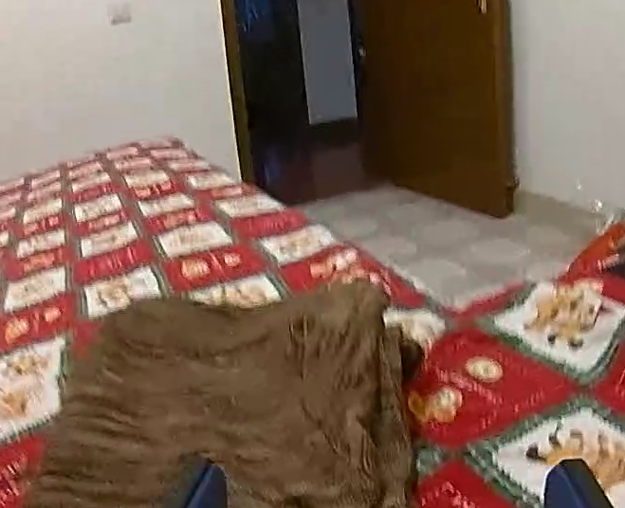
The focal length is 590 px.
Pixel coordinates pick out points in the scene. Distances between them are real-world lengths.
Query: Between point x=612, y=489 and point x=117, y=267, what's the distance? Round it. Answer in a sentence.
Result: That's roughly 52 cm.
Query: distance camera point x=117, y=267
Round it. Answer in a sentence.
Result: I'd say 61 cm.
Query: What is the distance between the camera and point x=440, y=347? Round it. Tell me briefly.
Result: Around 35 cm.
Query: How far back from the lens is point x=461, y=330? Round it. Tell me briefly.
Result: 37 cm from the camera.
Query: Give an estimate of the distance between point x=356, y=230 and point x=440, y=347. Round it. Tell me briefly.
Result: Around 207 cm, point to point.
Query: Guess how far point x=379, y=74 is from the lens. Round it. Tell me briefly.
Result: 279 cm.
